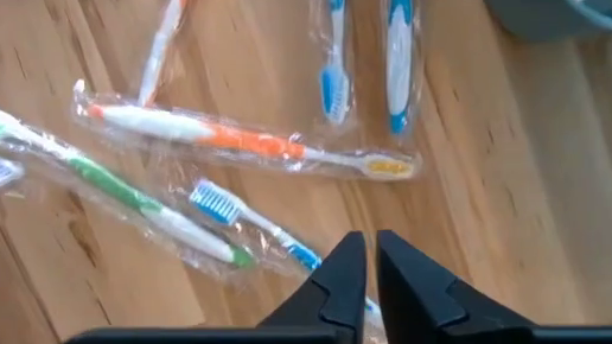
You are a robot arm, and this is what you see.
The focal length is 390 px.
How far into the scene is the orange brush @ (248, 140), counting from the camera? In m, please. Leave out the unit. 0.226
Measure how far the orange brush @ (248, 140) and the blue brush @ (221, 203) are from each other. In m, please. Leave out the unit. 0.039
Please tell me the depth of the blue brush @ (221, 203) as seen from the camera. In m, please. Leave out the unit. 0.226
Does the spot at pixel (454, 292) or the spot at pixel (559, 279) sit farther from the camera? spot at pixel (559, 279)
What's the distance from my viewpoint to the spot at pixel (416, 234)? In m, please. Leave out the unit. 0.224
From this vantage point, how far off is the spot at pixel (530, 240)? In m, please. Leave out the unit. 0.220
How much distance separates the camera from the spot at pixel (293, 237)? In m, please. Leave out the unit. 0.229
